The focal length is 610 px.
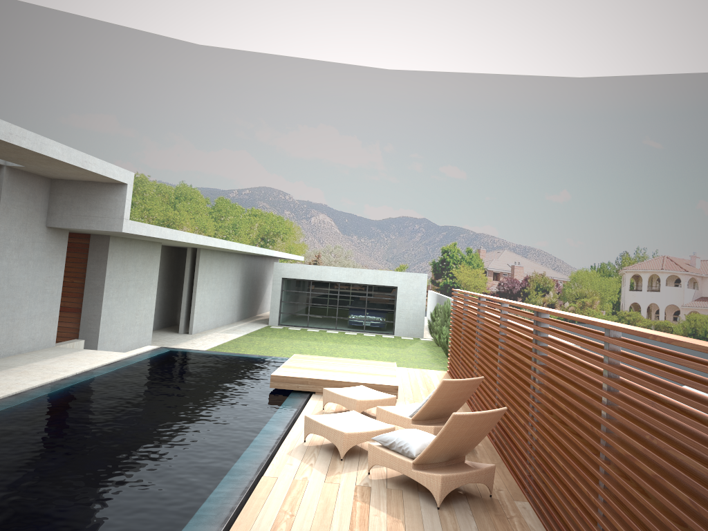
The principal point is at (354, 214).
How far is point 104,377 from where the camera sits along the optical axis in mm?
9643

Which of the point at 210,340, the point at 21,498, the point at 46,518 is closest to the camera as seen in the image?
the point at 46,518

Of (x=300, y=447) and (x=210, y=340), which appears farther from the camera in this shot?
(x=210, y=340)

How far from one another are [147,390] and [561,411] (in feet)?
20.6

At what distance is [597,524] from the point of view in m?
3.92

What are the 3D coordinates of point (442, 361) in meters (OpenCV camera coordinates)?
(2.77, 4.61, 19.05)

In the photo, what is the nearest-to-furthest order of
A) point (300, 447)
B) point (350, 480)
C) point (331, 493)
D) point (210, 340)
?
point (331, 493) < point (350, 480) < point (300, 447) < point (210, 340)

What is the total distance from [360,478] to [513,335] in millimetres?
2216

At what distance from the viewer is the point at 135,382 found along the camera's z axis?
9383 millimetres

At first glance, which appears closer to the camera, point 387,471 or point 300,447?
point 387,471

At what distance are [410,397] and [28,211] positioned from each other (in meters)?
7.51

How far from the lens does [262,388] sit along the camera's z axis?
9.66 metres

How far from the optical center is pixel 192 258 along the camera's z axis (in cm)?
2158

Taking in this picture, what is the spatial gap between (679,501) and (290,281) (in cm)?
2467

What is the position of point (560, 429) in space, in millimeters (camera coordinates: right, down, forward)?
(1591, 1661, 4710)

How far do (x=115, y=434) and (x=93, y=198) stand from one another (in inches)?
242

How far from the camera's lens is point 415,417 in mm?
7100

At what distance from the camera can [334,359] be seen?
11667 mm

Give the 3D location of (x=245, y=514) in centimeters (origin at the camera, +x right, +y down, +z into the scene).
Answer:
(-84, 234, 476)

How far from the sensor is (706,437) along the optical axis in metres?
2.82

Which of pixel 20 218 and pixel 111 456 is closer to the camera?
pixel 111 456

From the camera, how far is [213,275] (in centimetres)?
2308

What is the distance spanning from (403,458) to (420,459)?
23cm
